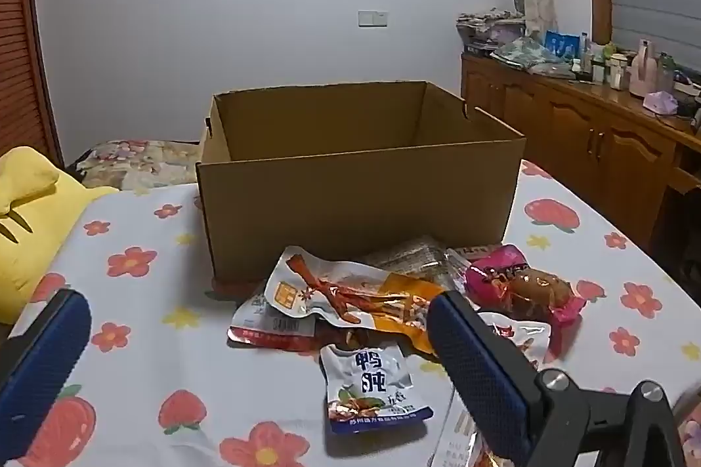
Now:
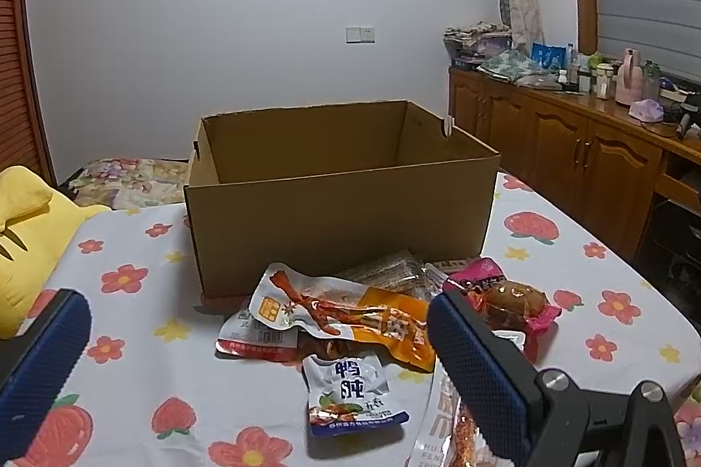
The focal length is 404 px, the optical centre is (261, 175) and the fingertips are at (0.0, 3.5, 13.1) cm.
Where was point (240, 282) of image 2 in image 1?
[254, 266]
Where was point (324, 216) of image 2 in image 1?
[344, 196]
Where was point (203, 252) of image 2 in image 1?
[215, 234]
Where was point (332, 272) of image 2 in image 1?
[351, 256]
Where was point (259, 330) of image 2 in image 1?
[274, 317]
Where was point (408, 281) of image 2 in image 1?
[430, 267]
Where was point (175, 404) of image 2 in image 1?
[184, 397]
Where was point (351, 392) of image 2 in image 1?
[372, 385]
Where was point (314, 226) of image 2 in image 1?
[333, 207]
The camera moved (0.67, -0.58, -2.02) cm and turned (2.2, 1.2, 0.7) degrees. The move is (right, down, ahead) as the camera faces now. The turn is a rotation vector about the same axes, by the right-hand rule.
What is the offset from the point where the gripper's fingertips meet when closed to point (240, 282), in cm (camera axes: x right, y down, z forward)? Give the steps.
Same point in image 1: (254, 266)
Lens distortion: small
With the camera's turn undone = (254, 266) rotated by (-2.2, -1.2, -0.7) degrees = (247, 283)
Parallax in x = 247 - 240 = 7 px, too small to triangulate
Estimated depth ≈ 37.5 cm
Right of the camera ≈ -2.0 cm
Down from the camera ≈ 10.2 cm
From the fingertips = (right, down, depth) - fingertips = (-2.0, 10.2, 37.5) - (0.0, 3.5, 13.1) = (-2.0, 6.7, 24.4) cm
Between the fingers? no
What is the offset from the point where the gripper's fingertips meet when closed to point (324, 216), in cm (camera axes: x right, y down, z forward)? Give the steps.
Same point in image 1: (344, 196)
Lens distortion: small
With the camera's turn undone = (344, 196) rotated by (-2.2, -1.2, -0.7) degrees = (336, 211)
Parallax in x = 336 - 324 = 12 px
Pixels from centre = 336 - 261 = 75 px
Depth = (focal length * move right - pixels from centre * move ahead) / parallax = (404 * 0.67 - 75 * (-2.02)) / 12 = (270.68 - (-151.5)) / 12 = 422.18 / 12 = 35.2 cm
Right of the camera = (x - centre x) * depth / focal length = (324 - 261) * 35.2 / 404 = 5.5 cm
Down from the camera = (y - centre y) * depth / focal length = (216 - 175) * 35.2 / 404 = 3.6 cm
From the fingertips = (right, down, depth) - fingertips = (5.5, 3.6, 35.2) - (0.0, 3.5, 13.1) = (5.5, 0.1, 22.1) cm
Between the fingers? no
